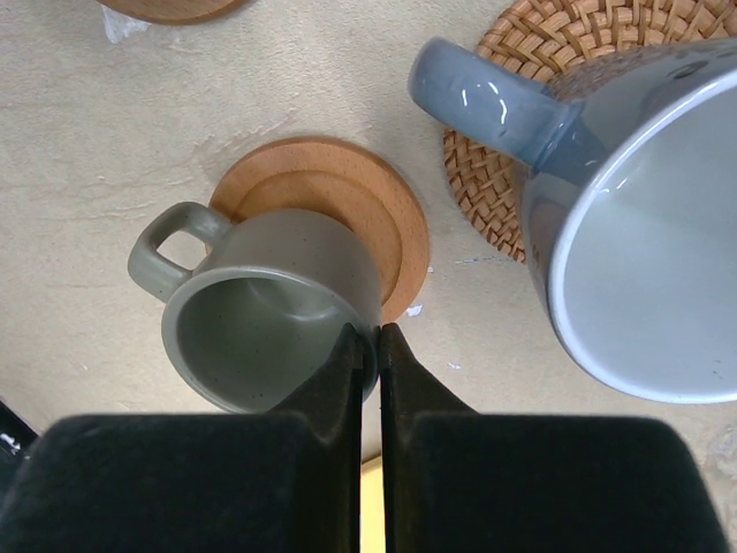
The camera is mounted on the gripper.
The spot at pixel <489, 133> sits 3.4 in from the camera.
The spot at pixel <136, 149> has a depth from the camera of 6.6 in.
In the real scene, the spot at pixel <489, 133> and the spot at pixel <627, 127> are separated by 0.9 in, point to point.
Between the spot at pixel <713, 269> and the spot at pixel <298, 381>, the one that lies farther from the camera is the spot at pixel <298, 381>.
The spot at pixel <379, 245> lies at roughly 7.0 in from the camera.
The depth of the spot at pixel <53, 270> is 7.8 in.
The spot at pixel <627, 127> sits 2.8 in from the camera.
The estimated distance from the spot at pixel <53, 270> to the spot at pixel <713, 269> is 9.6 in.
